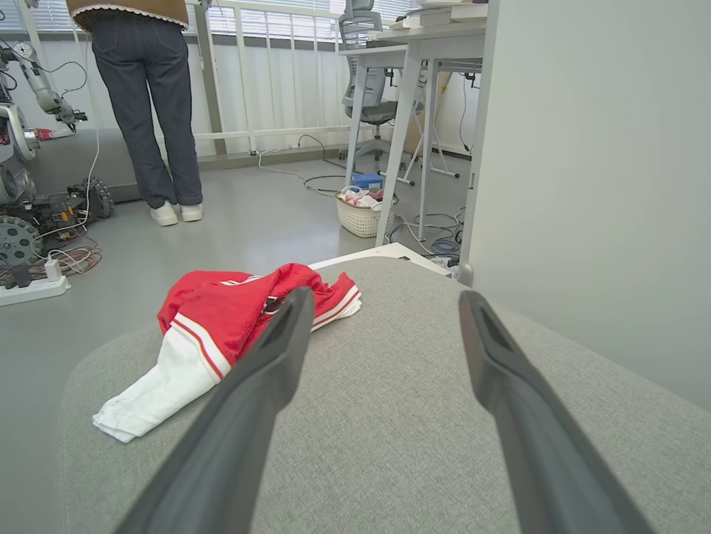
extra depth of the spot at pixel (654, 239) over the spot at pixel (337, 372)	119 mm
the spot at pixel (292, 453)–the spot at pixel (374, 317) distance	200 mm
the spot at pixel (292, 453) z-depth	296 mm
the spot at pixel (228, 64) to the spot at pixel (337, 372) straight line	2900 mm
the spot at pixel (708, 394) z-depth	470 mm
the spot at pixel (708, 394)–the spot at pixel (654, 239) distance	230 mm
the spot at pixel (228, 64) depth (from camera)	2640 mm
